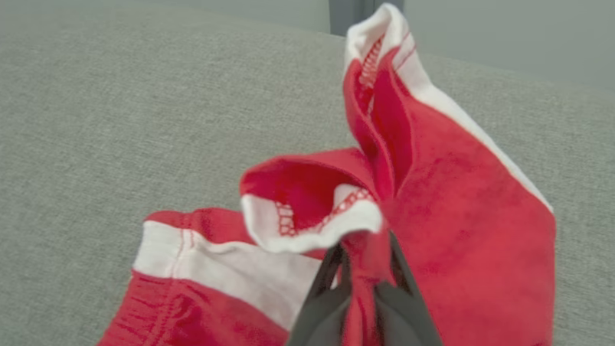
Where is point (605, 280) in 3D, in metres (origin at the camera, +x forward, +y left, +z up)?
(0.166, -0.145, -0.052)

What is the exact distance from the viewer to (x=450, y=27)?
537 mm

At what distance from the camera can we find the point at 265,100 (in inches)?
9.89

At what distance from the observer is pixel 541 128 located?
224mm

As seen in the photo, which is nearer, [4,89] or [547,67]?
[4,89]

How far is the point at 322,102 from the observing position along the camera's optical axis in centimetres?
24.7

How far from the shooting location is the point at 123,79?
0.888ft

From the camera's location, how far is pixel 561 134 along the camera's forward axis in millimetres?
221

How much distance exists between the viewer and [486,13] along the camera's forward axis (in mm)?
501

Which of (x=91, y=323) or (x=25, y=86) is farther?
(x=25, y=86)

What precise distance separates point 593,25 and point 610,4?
1.20 inches

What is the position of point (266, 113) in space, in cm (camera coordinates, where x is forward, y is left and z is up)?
(24.4, 2.5, 3.6)

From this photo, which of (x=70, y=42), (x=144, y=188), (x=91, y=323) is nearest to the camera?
(x=91, y=323)

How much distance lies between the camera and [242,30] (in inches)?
11.99

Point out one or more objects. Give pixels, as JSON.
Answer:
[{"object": "white-trimmed hem", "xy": [317, 229]}, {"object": "red shorts", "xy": [470, 240]}]

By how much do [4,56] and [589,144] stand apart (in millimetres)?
402

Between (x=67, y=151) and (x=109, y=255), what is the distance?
79mm

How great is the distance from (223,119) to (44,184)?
0.104m
